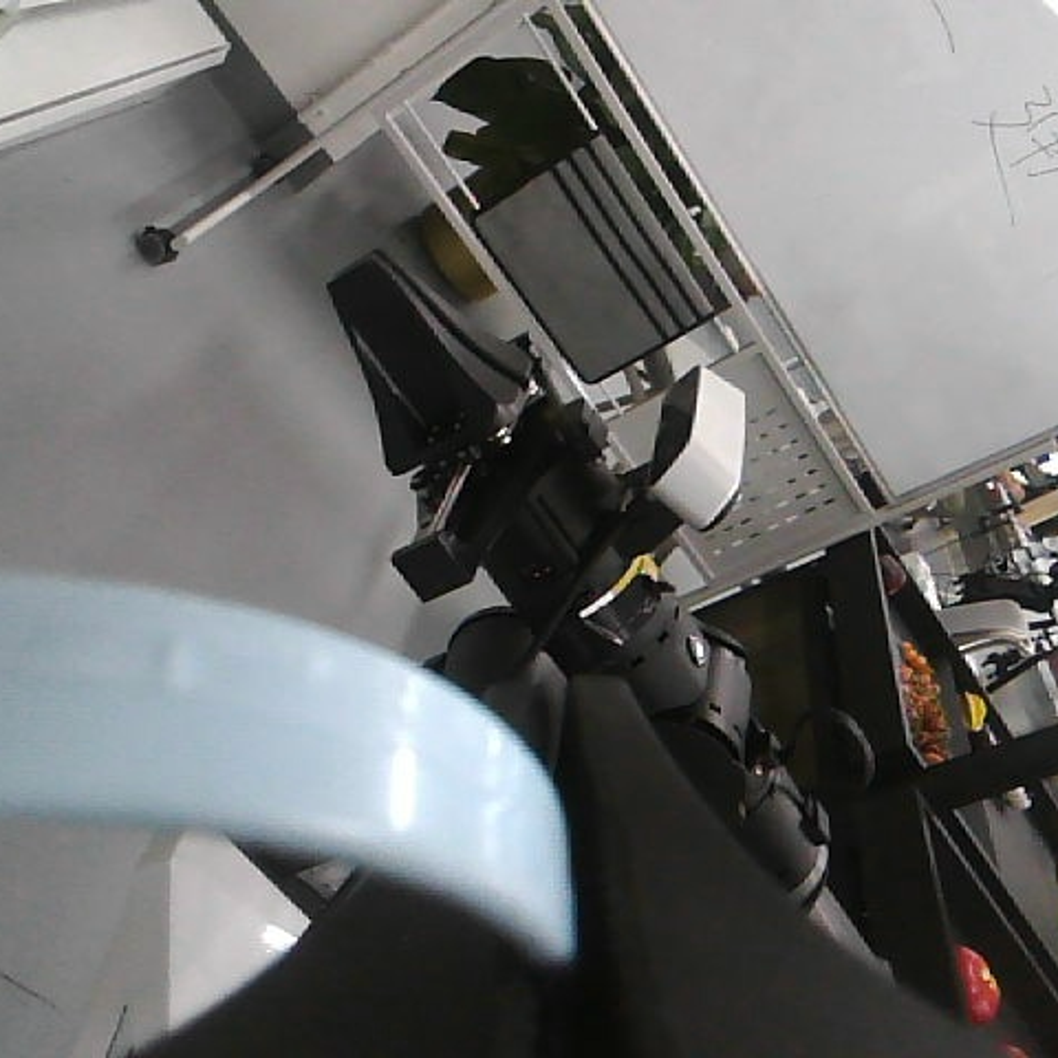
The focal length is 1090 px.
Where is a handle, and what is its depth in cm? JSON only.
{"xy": [212, 730], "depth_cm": 6.1}
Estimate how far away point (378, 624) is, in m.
1.947
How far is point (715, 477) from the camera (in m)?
0.369
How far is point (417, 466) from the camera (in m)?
0.397
